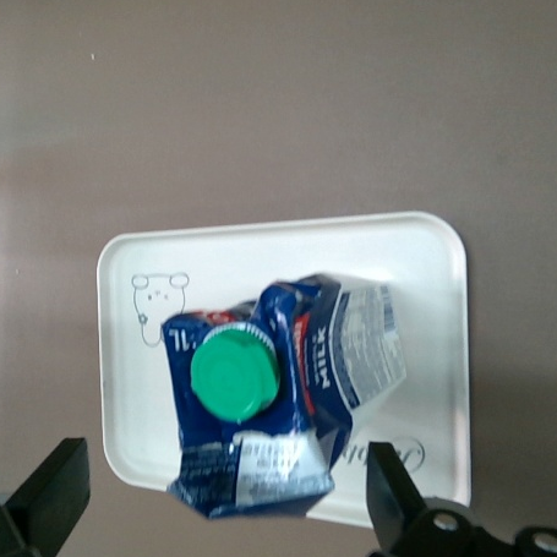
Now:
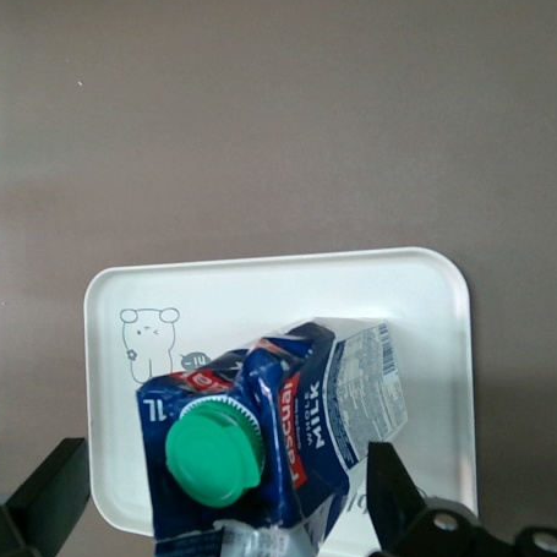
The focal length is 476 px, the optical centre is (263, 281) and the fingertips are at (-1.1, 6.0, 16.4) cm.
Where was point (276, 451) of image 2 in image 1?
[290, 370]
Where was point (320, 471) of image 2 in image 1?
[326, 408]
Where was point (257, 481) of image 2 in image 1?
[274, 393]
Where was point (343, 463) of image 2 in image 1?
[347, 404]
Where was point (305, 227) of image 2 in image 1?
[311, 194]
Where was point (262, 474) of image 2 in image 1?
[278, 390]
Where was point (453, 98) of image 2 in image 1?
[454, 70]
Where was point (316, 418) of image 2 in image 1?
[322, 360]
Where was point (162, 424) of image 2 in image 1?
[185, 353]
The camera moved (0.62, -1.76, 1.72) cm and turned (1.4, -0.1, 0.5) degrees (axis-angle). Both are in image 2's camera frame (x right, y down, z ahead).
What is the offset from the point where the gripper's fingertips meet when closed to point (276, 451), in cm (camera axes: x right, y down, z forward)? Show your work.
Match in image 1: (290, 370)
Lens distortion: small
Corrected for the turn = (290, 370) rotated by (-1.4, 0.1, -0.5) degrees = (292, 382)
Disparity in y = 382 − 451 = -69 px
Pixels from centre = 382 − 281 = 101 px
Depth = (focal length × move down − pixels from centre × move ahead) / disparity = (476 × (-1.76) − 101 × 1.72) / (-69) = (-837.76 − 173.72) / (-69) = -1011.48 / (-69) = 14.7 cm
Right of the camera = (x − centre x) × depth / focal length = (276 − 263) × 14.7 / 476 = 0.4 cm
Down from the camera = (y − centre y) × depth / focal length = (451 − 281) × 14.7 / 476 = 5.2 cm
From the fingertips = (right, down, depth) − fingertips = (0.4, 5.2, 14.7) − (-1.1, 6.0, 16.4) = (1.5, -0.8, -1.7) cm
Would the fingertips close on that exact spot? yes
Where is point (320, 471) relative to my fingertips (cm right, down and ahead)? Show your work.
Match in image 1: (326, 408)
Lens distortion: small
Corrected for the turn = (326, 408) rotated by (-1.4, 0.1, -0.5) degrees = (328, 420)
Disparity in y = 420 − 471 = -51 px
Pixels from centre = 420 − 281 = 139 px
Depth = (focal length × move down − pixels from centre × move ahead) / disparity = (476 × (-1.76) − 139 × 1.72) / (-51) = (-837.76 − 239.08) / (-51) = -1076.84 / (-51) = 21.1 cm
Right of the camera = (x − centre x) × depth / focal length = (320 − 263) × 21.1 / 476 = 2.5 cm
Down from the camera = (y − centre y) × depth / focal length = (471 − 281) × 21.1 / 476 = 8.4 cm
From the fingertips = (right, down, depth) − fingertips = (2.5, 8.4, 21.1) − (-1.1, 6.0, 16.4) = (3.6, 2.4, 4.7) cm
Would the fingertips close on that exact spot? no
